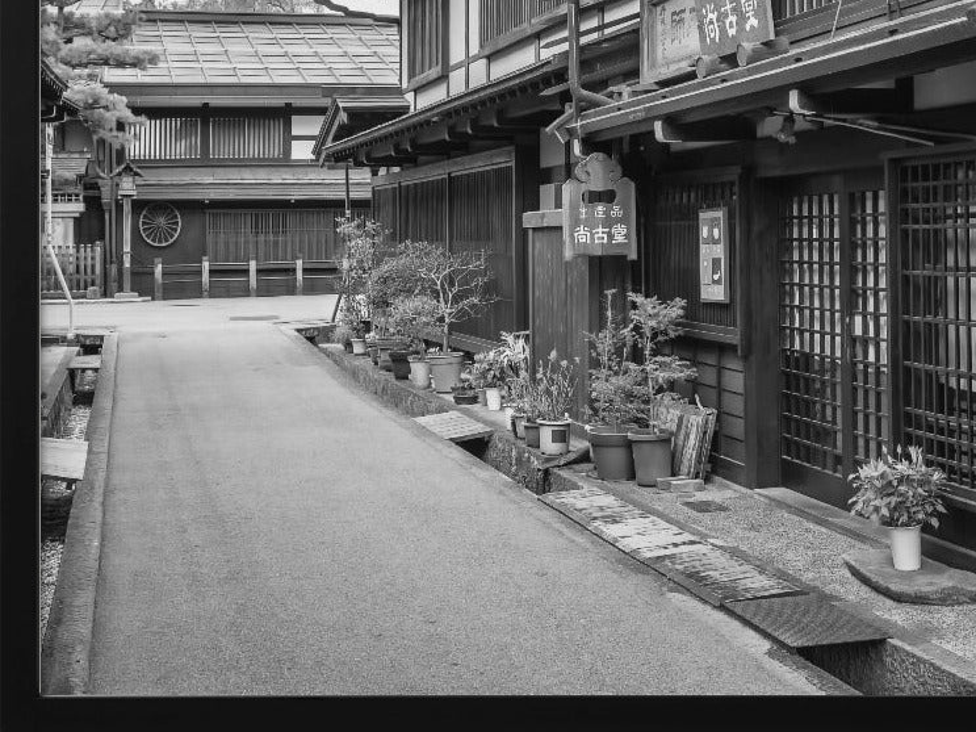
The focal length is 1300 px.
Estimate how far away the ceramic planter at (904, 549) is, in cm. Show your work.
Edges: (904, 526), (904, 572)
Real size: about 28.5 cm
Size in pixels = 572 - 526 = 46 px
Depth = focal length * real size / size in pixels = 1300 * 28.5 / 46 = 805.4 cm
